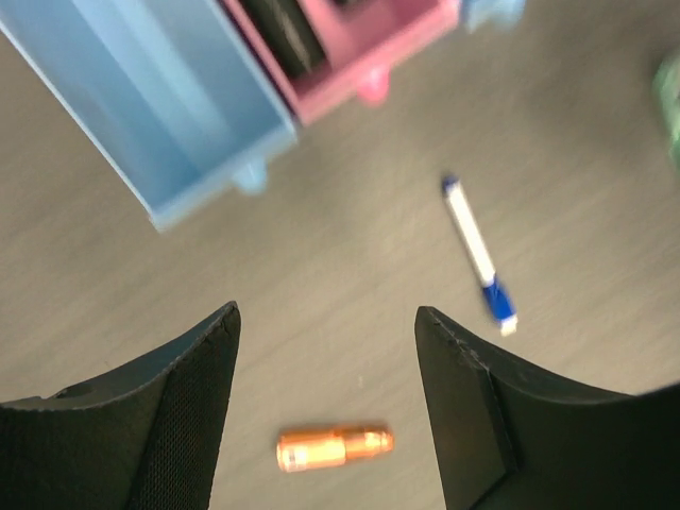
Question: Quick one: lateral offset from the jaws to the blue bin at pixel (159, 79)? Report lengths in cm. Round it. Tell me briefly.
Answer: 9 cm to the left, roughly.

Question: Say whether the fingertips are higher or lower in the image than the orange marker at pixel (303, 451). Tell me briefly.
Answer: The fingertips are higher in the image.

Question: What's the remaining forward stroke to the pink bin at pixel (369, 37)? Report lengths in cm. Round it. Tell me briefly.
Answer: Still 15 cm.

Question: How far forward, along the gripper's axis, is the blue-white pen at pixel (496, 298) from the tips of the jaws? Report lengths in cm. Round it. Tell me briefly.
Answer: Looks like 7 cm.

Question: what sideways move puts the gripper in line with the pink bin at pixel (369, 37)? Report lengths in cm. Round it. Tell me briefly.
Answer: Approximately 2 cm to the right.

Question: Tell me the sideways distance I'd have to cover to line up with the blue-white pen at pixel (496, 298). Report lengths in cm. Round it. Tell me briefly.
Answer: Something like 11 cm to the right.

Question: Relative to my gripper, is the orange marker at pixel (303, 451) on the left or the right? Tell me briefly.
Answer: Left!

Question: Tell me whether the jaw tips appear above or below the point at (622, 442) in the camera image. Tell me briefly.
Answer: In the camera image, the jaw tips are above the point at (622, 442).

